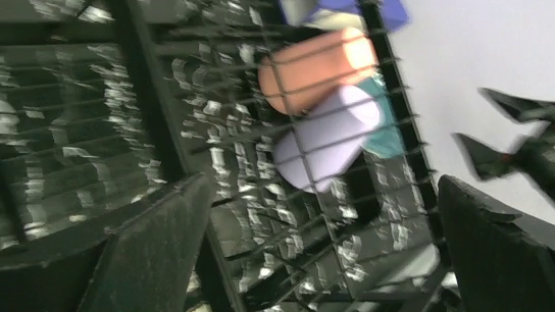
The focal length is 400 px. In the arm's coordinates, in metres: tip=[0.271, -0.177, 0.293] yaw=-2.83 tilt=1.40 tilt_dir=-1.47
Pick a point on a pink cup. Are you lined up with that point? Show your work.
Pink cup: at (302, 72)
Where the gripper would land, going straight down: (45, 245)
Offset right in the picture ≈ 0.188 m
Offset up in the picture ≈ 0.218 m
Picture right, in the arm's axes = (cos(yaw), sin(yaw)) = (cos(-2.83), sin(-2.83)) = (-0.952, -0.307)
Picture up, in the arm's axes = (-sin(yaw), cos(yaw)) = (0.307, -0.952)
Move = offset right · picture right + offset up · picture up = 0.188 · (-0.952, -0.307) + 0.218 · (0.307, -0.952) = (-0.112, -0.265) m
Goal = tip + move = (0.271, -0.177) + (-0.112, -0.265) = (0.159, -0.442) m
Length of the move = √((-0.112)² + (-0.265)²) = 0.288 m
Lined up (within 0.02 m)? 0.288 ≥ 0.02, so no
